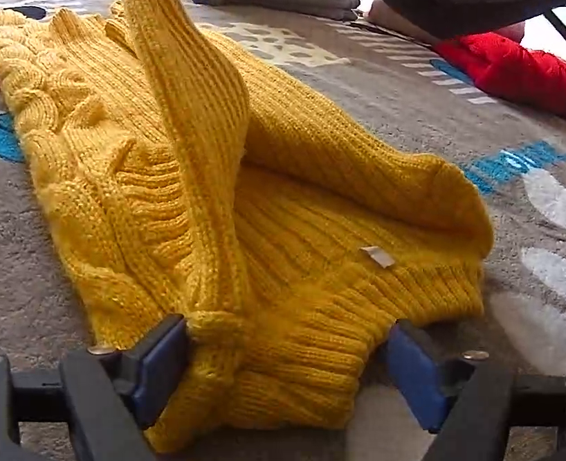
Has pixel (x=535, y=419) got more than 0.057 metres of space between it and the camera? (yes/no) Yes.
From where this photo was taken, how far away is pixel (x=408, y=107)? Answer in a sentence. From where the picture was taken, pixel (x=408, y=107) is about 43.0 centimetres away.
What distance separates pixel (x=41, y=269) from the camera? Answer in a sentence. In this image, the depth of pixel (x=41, y=269) is roughly 18.1 centimetres.
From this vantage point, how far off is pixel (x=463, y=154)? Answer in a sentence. Pixel (x=463, y=154) sits 37.2 centimetres from the camera.
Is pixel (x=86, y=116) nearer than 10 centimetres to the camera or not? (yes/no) No.
